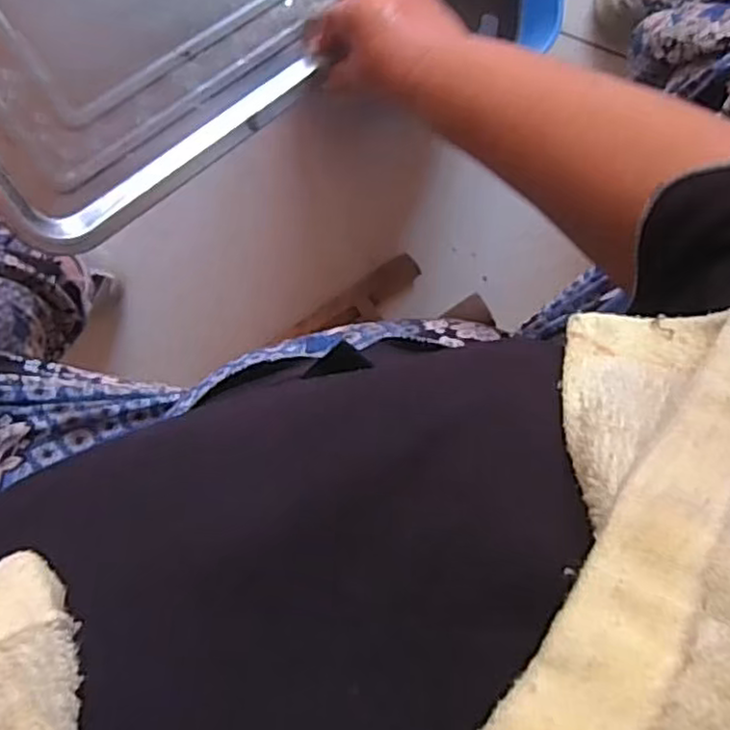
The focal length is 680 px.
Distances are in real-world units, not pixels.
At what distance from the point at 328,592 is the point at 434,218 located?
2.094 ft

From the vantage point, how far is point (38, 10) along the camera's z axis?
1.257ft

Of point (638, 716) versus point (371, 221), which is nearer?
point (638, 716)

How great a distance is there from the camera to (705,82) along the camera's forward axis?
513 mm

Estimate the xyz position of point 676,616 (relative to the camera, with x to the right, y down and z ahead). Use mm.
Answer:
(54, 42, 134)

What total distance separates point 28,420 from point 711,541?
1.145ft

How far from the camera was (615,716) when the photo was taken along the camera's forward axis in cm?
12.5

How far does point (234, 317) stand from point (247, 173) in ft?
0.55

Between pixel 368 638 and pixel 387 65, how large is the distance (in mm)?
333

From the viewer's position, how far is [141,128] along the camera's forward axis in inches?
17.03

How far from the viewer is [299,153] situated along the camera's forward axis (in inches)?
29.99

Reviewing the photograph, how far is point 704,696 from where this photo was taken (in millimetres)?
124

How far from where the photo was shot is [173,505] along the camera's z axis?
21.4cm

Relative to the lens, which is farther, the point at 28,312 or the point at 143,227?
the point at 143,227

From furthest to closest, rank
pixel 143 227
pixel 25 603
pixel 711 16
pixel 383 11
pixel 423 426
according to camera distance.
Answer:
pixel 143 227, pixel 711 16, pixel 383 11, pixel 423 426, pixel 25 603

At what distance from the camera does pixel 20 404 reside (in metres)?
0.38

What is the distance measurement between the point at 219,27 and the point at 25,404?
0.938 feet

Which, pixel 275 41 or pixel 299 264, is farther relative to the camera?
pixel 299 264

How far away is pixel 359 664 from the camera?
0.609 ft

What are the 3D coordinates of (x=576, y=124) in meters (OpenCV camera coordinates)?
(0.103, -0.119, 0.328)

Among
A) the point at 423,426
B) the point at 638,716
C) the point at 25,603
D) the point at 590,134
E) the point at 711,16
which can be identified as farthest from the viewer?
the point at 711,16

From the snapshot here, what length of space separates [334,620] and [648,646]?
8.3 cm

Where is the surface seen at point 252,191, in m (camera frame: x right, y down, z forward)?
(-0.132, -0.205, 0.767)
